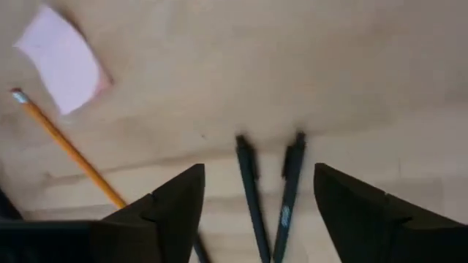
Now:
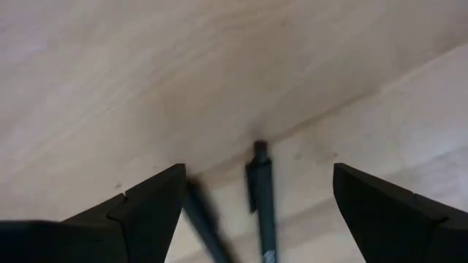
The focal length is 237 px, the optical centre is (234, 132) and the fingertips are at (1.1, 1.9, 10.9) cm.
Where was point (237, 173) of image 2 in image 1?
[280, 149]
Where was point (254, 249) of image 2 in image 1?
[276, 206]
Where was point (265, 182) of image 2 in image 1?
[298, 160]
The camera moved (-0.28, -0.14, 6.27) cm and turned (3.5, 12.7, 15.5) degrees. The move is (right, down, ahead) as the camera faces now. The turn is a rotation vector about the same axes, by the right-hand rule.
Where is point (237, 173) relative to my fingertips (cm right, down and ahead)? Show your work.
Match in image 1: (280, 149)
Lens distortion: small
Corrected for the turn = (280, 149) rotated by (-3.5, -12.7, -15.5) degrees = (232, 157)
Shift in y = 157 - 173 = -16 px
Pixels from centre = 157 - 132 = 25 px
Depth = (focal length * move down - pixels from centre * move ahead) / shift = (237 * (-0.14) - 25 * 6.27) / (-16) = (-33.18 - 156.75) / (-16) = -189.93 / (-16) = 11.9 cm
Right of the camera = (x - centre x) * depth / focal length = (237 - 234) * 11.9 / 237 = 0.2 cm
Down from the camera = (y - centre y) * depth / focal length = (173 - 132) * 11.9 / 237 = 2.1 cm
From the fingertips = (right, down, depth) - fingertips = (0.2, 2.1, 11.9) - (1.1, 1.9, 10.9) = (-0.9, 0.2, 1.0) cm
Between the fingers? maybe
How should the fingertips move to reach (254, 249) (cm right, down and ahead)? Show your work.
Match in image 1: (276, 206)
Lens distortion: small
Corrected for the turn = (276, 206) rotated by (-3.5, -12.7, -15.5) degrees = (244, 213)
Shift in y = 213 - 249 = -36 px
Pixels from centre = 213 - 132 = 81 px
Depth = (focal length * move down - pixels from centre * move ahead) / shift = (237 * (-0.14) - 81 * 6.27) / (-36) = (-33.18 - 507.87) / (-36) = -541.05 / (-36) = 15.0 cm
Right of the camera = (x - centre x) * depth / focal length = (254 - 234) * 15.0 / 237 = 1.3 cm
Down from the camera = (y - centre y) * depth / focal length = (249 - 132) * 15.0 / 237 = 7.4 cm
From the fingertips = (right, down, depth) - fingertips = (1.3, 7.4, 15.0) - (1.1, 1.9, 10.9) = (0.2, 5.5, 4.1) cm
Between the fingers? no
